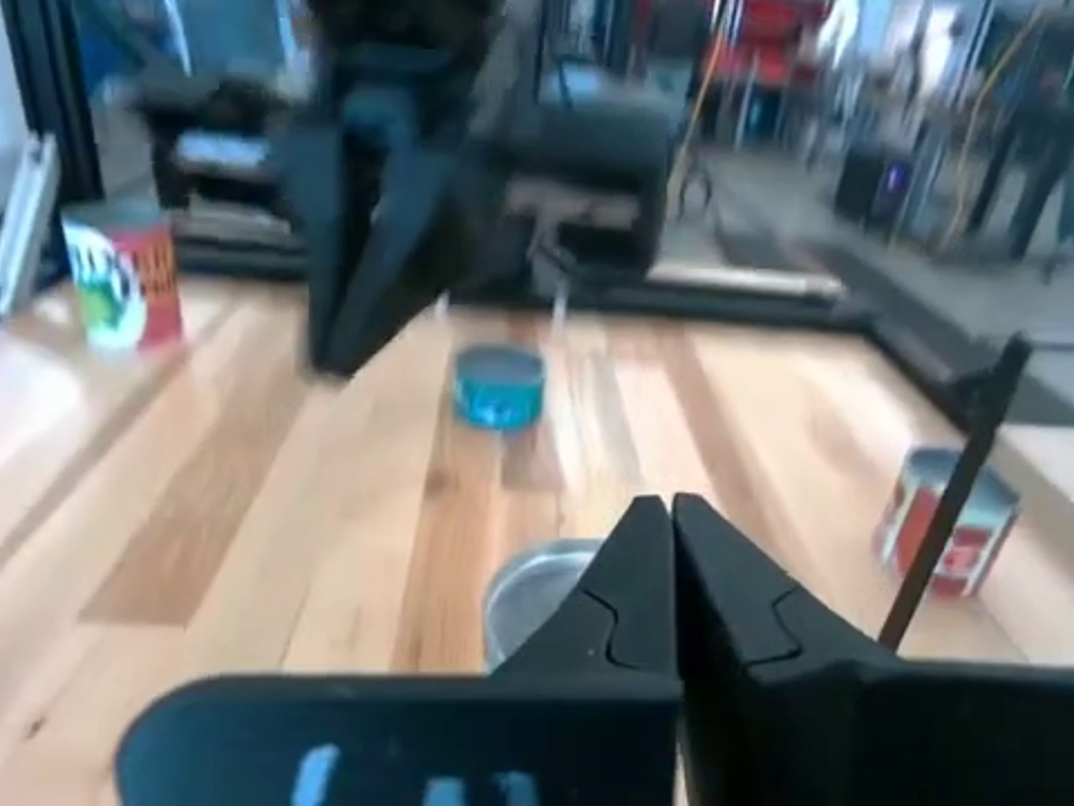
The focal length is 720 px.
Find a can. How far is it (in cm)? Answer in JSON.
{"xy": [117, 231], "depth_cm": 49.4}
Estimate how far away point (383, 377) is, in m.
0.54
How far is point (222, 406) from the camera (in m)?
0.47
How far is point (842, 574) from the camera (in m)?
0.39
